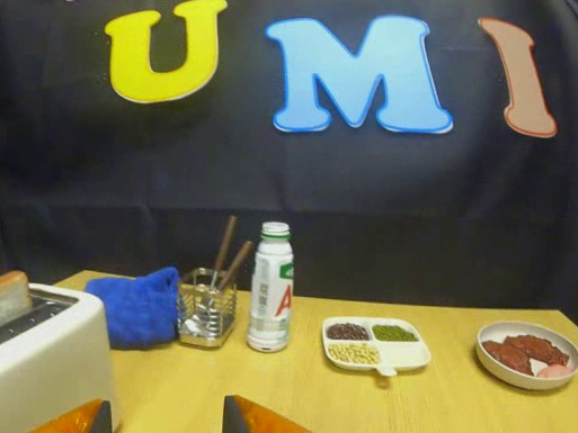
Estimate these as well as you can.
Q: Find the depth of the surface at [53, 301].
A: 10.0 inches
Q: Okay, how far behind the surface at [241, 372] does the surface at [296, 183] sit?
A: 11.3 inches
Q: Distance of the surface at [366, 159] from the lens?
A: 28.0 inches
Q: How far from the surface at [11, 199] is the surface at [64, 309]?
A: 32.2 inches
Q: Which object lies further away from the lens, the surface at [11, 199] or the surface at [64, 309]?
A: The surface at [11, 199]
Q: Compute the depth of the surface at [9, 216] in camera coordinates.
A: 31.9 inches
